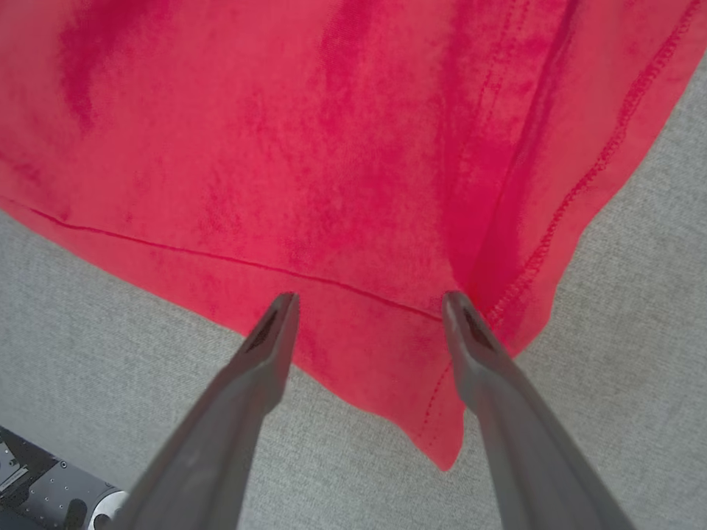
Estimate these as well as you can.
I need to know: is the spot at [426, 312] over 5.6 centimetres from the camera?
yes
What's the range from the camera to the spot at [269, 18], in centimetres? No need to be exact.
About 12 centimetres from the camera.
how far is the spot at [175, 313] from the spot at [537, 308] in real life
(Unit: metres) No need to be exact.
Straight line: 0.13 metres.
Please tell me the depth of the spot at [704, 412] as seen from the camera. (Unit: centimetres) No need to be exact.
The spot at [704, 412] sits about 12 centimetres away.
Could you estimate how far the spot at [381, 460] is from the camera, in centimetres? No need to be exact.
It's roughly 14 centimetres from the lens.
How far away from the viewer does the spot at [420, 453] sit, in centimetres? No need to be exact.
14 centimetres from the camera.
